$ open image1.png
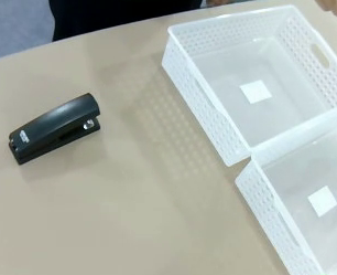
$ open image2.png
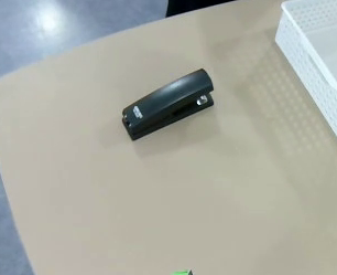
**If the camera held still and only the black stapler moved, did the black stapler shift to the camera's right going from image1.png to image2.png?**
yes

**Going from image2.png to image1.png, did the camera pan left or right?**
right

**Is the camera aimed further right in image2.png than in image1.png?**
no

